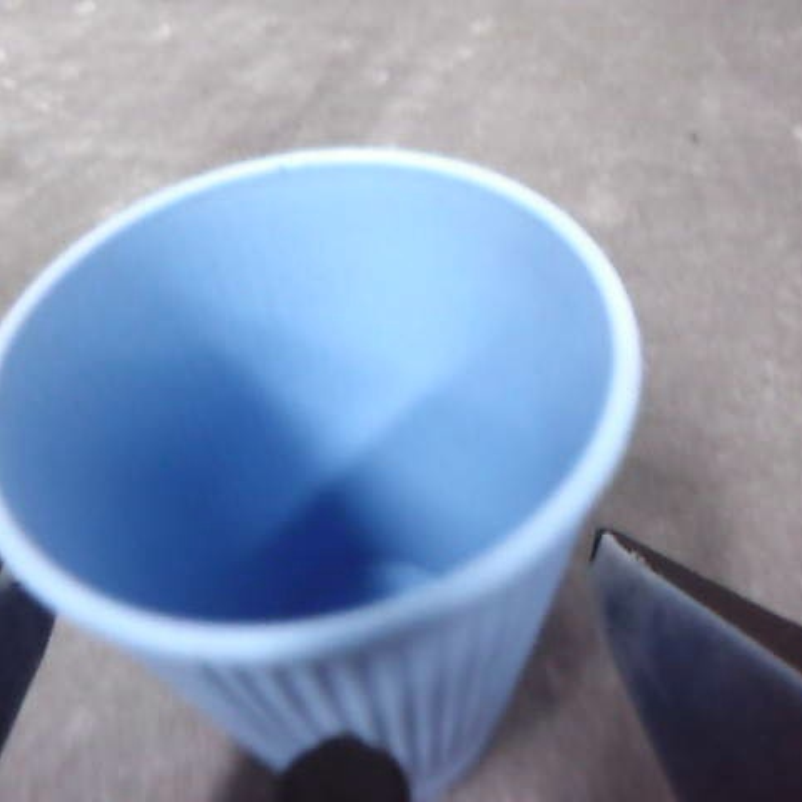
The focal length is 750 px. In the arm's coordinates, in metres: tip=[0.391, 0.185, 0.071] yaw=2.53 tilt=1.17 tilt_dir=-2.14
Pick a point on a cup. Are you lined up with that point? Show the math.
Cup: pixel (304, 453)
Where the gripper would land if it went straight down: (354, 684)
Offset right in the picture ≈ -0.007 m
Offset up in the picture ≈ 0.028 m
Picture right, in the arm's axes = (cos(yaw), sin(yaw)) = (cos(2.53), sin(2.53)) = (-0.819, 0.574)
Picture up, in the arm's axes = (-sin(yaw), cos(yaw)) = (-0.574, -0.819)
Move = offset right × picture right + offset up × picture up = -0.007 × (-0.819, 0.574) + 0.028 × (-0.574, -0.819) = (-0.010, -0.027) m
Goal = tip + move = (0.391, 0.185) + (-0.010, -0.027) = (0.381, 0.158) m
Length of the move = √((-0.010)² + (-0.027)²) = 0.029 m
Lined up (within 0.02 m)? 0.029 ≥ 0.02, so no
